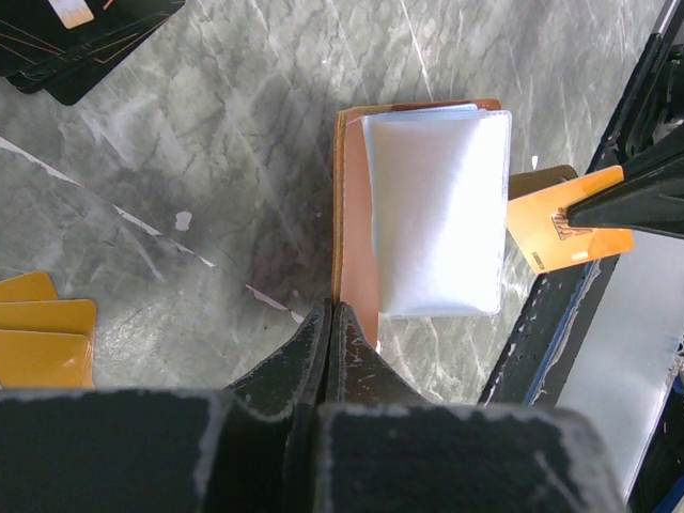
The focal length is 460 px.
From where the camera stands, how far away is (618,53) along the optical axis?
361 millimetres

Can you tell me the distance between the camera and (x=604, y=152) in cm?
38.3

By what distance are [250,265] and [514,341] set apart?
0.240 m

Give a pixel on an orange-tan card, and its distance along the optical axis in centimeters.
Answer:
[540,235], 23.1 centimeters

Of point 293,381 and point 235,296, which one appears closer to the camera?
point 293,381

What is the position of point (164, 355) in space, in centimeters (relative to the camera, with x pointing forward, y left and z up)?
(17.4, 6.6, -3.7)

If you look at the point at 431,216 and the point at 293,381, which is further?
the point at 431,216

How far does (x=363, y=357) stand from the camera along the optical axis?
9.7cm

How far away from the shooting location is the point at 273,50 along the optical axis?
0.176 meters

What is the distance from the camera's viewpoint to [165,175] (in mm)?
161

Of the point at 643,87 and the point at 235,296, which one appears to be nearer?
the point at 235,296

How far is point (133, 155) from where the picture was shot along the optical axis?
0.153m

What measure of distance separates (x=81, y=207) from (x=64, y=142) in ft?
0.066

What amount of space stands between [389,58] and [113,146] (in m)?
0.128

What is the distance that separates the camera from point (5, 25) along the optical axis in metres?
0.123

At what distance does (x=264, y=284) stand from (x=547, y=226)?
0.460ft

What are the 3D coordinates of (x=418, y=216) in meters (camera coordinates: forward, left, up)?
(0.200, -0.033, 0.017)

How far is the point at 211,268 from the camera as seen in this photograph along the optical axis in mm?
179
